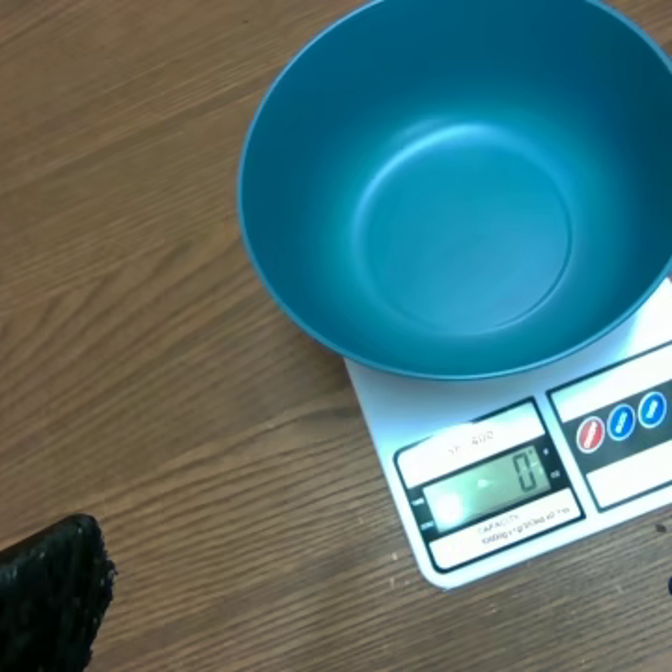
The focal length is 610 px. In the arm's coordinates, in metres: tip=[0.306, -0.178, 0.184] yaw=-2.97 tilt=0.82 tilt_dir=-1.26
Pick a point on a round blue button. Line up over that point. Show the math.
Round blue button: at (654, 404)
Going straight down, the gripper lands at: (460, 559)
Offset right in the picture ≈ 0.086 m
Offset up in the picture ≈ 0.064 m
Picture right, in the arm's axes = (cos(yaw), sin(yaw)) = (cos(-2.97), sin(-2.97)) = (-0.985, -0.171)
Picture up, in the arm's axes = (-sin(yaw), cos(yaw)) = (0.171, -0.985)
Move = offset right × picture right + offset up × picture up = 0.086 × (-0.985, -0.171) + 0.064 × (0.171, -0.985) = (-0.074, -0.078) m
Target = tip + move = (0.306, -0.178) + (-0.074, -0.078) = (0.232, -0.256) m
Distance to move = √((-0.074)² + (-0.078)²) = 0.108 m
Lined up before moving (within 0.02 m)? 0.108 ≥ 0.02, so no
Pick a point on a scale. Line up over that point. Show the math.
Scale: at (534, 456)
Going straight down, the gripper lands at: (460, 559)
Offset right in the picture ≈ 0.034 m
Offset up in the picture ≈ 0.043 m
Picture right, in the arm's axes = (cos(yaw), sin(yaw)) = (cos(-2.97), sin(-2.97)) = (-0.985, -0.171)
Picture up, in the arm's axes = (-sin(yaw), cos(yaw)) = (0.171, -0.985)
Move = offset right × picture right + offset up × picture up = 0.034 × (-0.985, -0.171) + 0.043 × (0.171, -0.985) = (-0.026, -0.048) m
Target = tip + move = (0.306, -0.178) + (-0.026, -0.048) = (0.280, -0.226) m
Distance to move = √((-0.026)² + (-0.048)²) = 0.055 m
Lined up before moving (within 0.02 m)? 0.055 ≥ 0.02, so no
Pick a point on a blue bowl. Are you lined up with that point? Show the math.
Blue bowl: at (471, 176)
Going straight down, the gripper lands at: (460, 559)
Offset right in the picture ≈ 0.010 m
Offset up in the picture ≈ 0.171 m
Picture right, in the arm's axes = (cos(yaw), sin(yaw)) = (cos(-2.97), sin(-2.97)) = (-0.985, -0.171)
Picture up, in the arm's axes = (-sin(yaw), cos(yaw)) = (0.171, -0.985)
Move = offset right × picture right + offset up × picture up = 0.010 × (-0.985, -0.171) + 0.171 × (0.171, -0.985) = (0.019, -0.170) m
Target = tip + move = (0.306, -0.178) + (0.019, -0.170) = (0.325, -0.348) m
Distance to move = √(0.019² + (-0.170)²) = 0.171 m
Lined up (within 0.02 m)? 0.171 ≥ 0.02, so no
